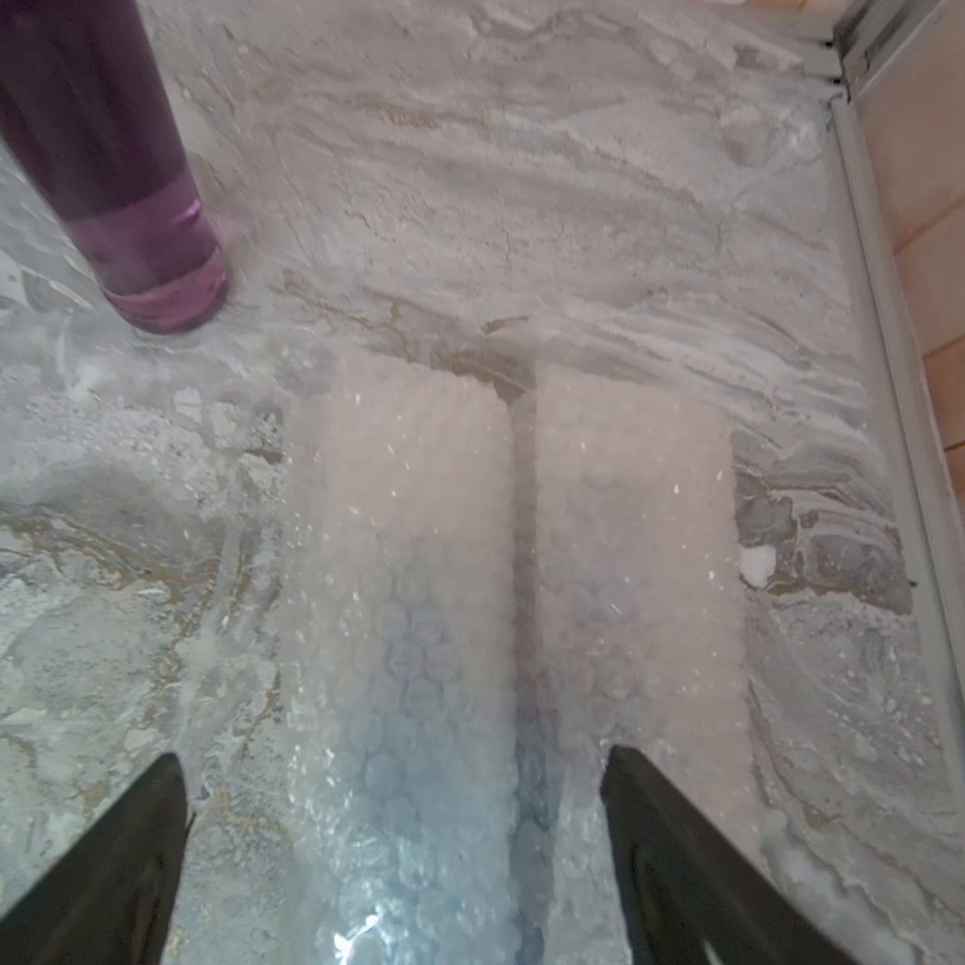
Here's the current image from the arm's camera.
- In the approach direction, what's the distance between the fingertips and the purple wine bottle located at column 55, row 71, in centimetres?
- 10.5 cm
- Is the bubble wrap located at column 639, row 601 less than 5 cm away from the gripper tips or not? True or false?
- False
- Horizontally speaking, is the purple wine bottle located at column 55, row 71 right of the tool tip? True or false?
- False
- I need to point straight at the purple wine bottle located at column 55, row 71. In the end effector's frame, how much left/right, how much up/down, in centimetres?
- Left 9.1 cm, up 11.3 cm
